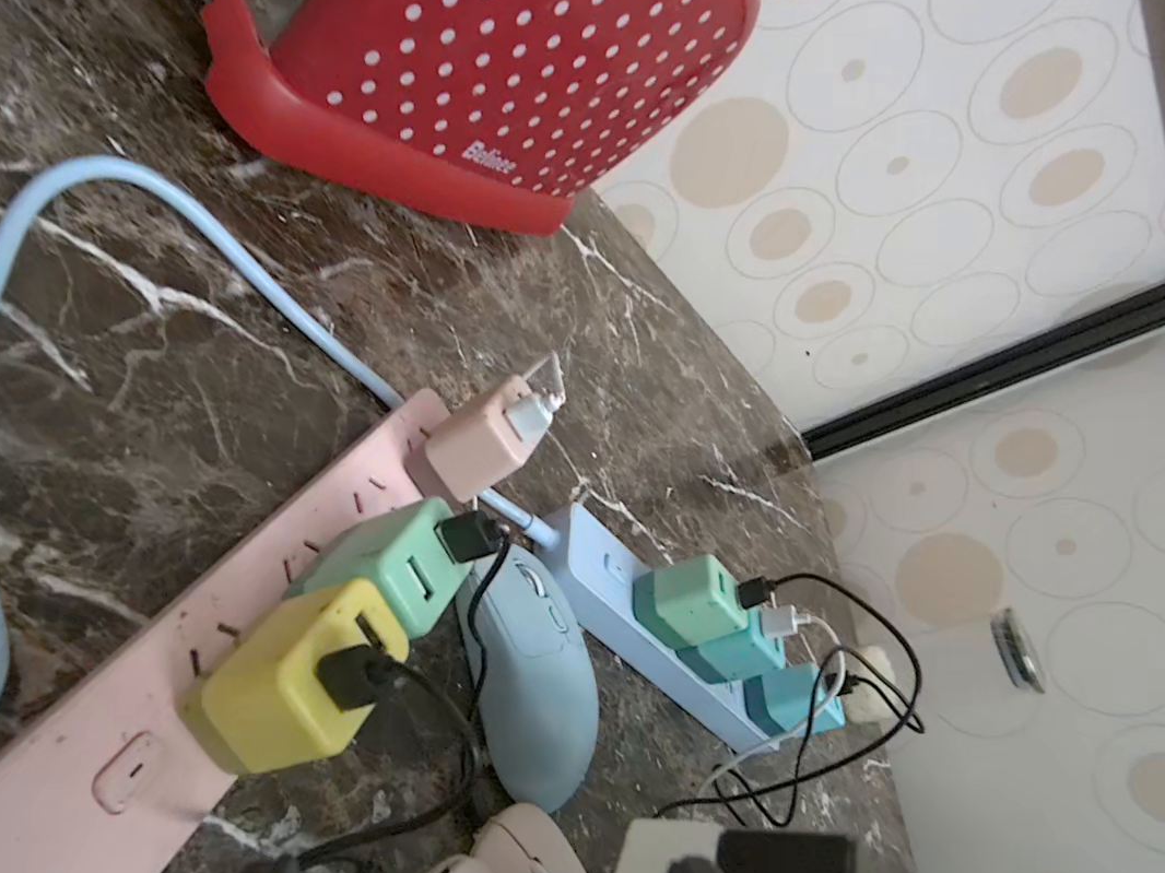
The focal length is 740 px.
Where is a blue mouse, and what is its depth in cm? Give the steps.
Pixel: (537, 706)
Edges: (485, 680), (594, 677)
Span in the image = sqrt((594 - 485)**2 + (680 - 677)**2) = 109 px
Real span ~ 4.9 cm
Distance from the camera = focal length * real span / span in the image = 740 * 4.9 / 109 = 33.3 cm
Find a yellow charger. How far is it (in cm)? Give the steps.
Pixel: (268, 719)
Edges: (222, 765), (386, 601)
Span in the image = sqrt((386 - 222)**2 + (765 - 601)**2) = 232 px
Real span ~ 5.6 cm
Distance from the camera = focal length * real span / span in the image = 740 * 5.6 / 232 = 17.9 cm
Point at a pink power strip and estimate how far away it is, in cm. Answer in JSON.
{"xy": [42, 851], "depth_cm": 15.9}
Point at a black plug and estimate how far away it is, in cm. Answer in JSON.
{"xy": [472, 532], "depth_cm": 21.3}
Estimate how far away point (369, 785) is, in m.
0.26
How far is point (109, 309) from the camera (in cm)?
24.8
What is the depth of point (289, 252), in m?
0.33
